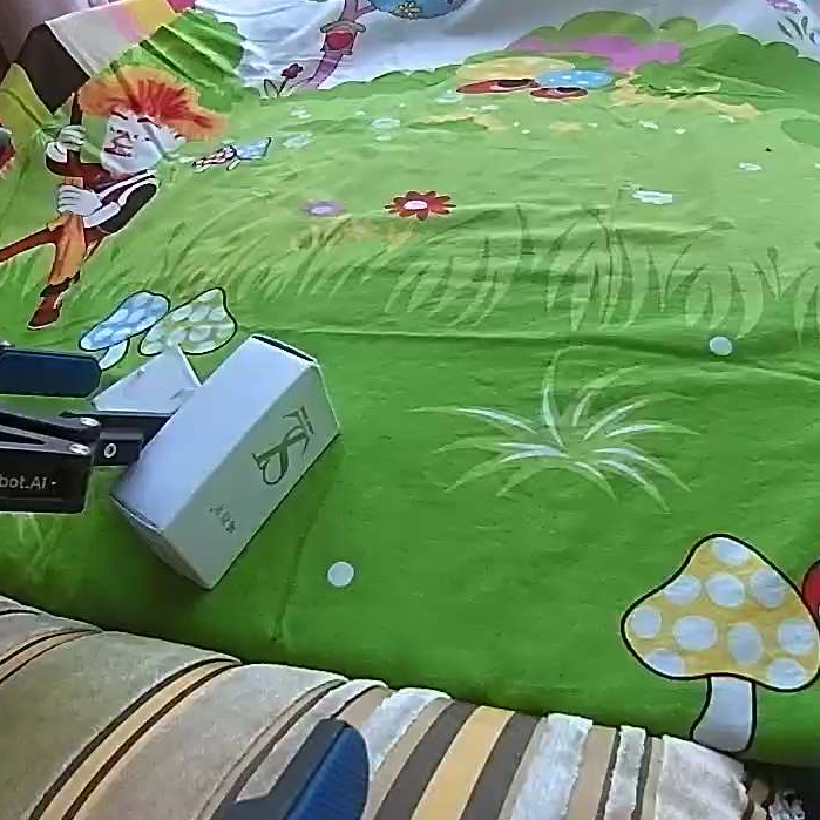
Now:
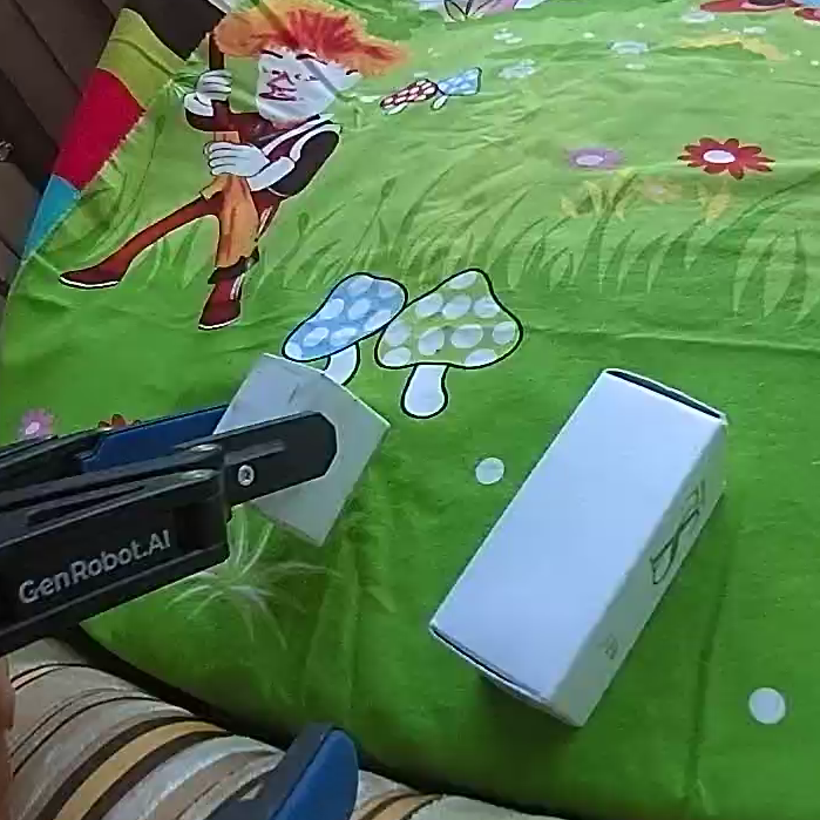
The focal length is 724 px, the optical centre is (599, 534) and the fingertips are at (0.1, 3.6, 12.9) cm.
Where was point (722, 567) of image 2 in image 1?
[327, 480]
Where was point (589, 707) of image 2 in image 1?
[219, 574]
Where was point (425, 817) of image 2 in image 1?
[78, 641]
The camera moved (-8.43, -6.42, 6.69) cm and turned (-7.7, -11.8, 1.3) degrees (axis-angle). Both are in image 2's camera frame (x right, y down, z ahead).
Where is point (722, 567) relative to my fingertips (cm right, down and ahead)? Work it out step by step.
In image 1: (327, 480)
Lens distortion: too large to triangulate
Depth by eye ≈ 20.5 cm
Right of the camera = (x − centre x) × depth ÷ focal length = (722 − 599) × 20.5 ÷ 724 = 3.5 cm
Down from the camera = (y − centre y) × depth ÷ focal length = (567 − 534) × 20.5 ÷ 724 = 0.9 cm
From the fingertips = (right, down, depth) − fingertips = (3.5, 0.9, 20.5) − (0.1, 3.6, 12.9) = (3.4, -2.7, 7.6) cm
Between the fingers? no
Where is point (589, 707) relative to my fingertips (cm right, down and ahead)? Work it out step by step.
In image 1: (219, 574)
Lens distortion: large, but it mostly cancels out here
Without the rotation = (219, 574) rotated by (7.7, 11.8, -1.3) degrees = (393, 483)
Disparity in y = 483 − 707 = -224 px
Pixels from centre = 483 − 534 = -51 px
Depth = (focal length × move down − pixels from centre × move ahead) ÷ disparity = (724 × (-6.42) − (-51) × 6.69) ÷ (-224) = (-4648.08 − (-341.19)) ÷ (-224) = -4306.89 ÷ (-224) = 19.2 cm
Right of the camera = (x − centre x) × depth ÷ focal length = (589 − 599) × 19.2 ÷ 724 = -0.3 cm
Down from the camera = (y − centre y) × depth ÷ focal length = (707 − 534) × 19.2 ÷ 724 = 4.6 cm
From the fingertips = (right, down, depth) − fingertips = (-0.3, 4.6, 19.2) − (0.1, 3.6, 12.9) = (-0.4, 1.0, 6.3) cm
Between the fingers? no
